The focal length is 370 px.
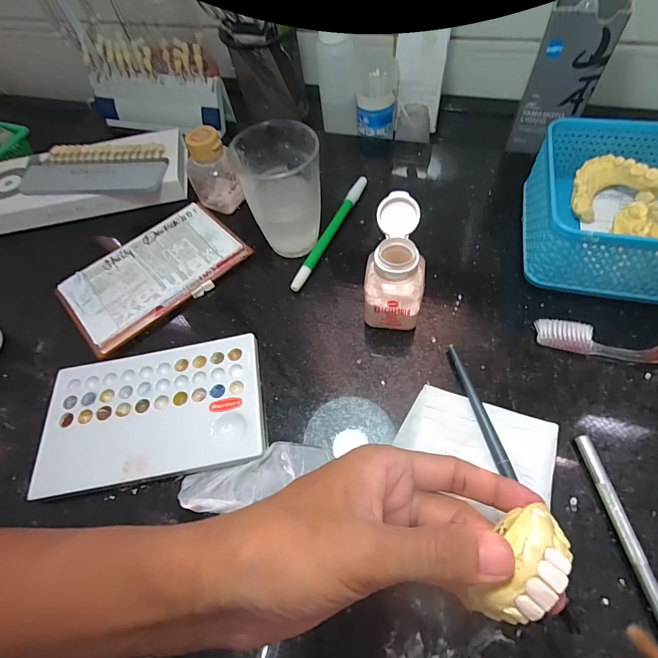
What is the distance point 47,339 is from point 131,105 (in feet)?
1.026

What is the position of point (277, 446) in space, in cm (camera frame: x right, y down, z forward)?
(-3.5, 8.0, 25.2)

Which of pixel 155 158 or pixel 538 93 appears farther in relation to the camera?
pixel 155 158

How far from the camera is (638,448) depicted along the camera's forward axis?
0.762ft

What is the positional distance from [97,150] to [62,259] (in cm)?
12.6

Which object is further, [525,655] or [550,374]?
[550,374]

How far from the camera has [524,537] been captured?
14.8cm

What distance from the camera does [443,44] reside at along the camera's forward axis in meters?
0.359

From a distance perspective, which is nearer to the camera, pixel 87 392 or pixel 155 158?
pixel 87 392

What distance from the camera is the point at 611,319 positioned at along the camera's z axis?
0.909 ft

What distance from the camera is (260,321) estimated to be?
30.9cm

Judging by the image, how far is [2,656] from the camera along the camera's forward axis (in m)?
0.161

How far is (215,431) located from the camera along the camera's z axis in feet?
0.831

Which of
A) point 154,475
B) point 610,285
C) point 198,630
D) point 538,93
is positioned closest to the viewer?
point 198,630

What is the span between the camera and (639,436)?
0.771 ft

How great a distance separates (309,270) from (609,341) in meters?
0.233

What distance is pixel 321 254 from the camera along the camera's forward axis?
0.332 metres

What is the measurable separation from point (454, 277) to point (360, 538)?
22.9 cm

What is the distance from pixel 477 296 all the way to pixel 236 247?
0.687 feet

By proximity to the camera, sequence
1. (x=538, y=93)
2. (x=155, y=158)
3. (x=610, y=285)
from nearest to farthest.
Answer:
(x=610, y=285)
(x=538, y=93)
(x=155, y=158)

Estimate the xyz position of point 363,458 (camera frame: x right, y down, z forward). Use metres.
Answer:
(0.017, 0.063, 0.181)

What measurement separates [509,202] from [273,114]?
0.980 ft

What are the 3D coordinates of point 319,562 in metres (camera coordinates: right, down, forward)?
(-0.004, 0.087, 0.138)
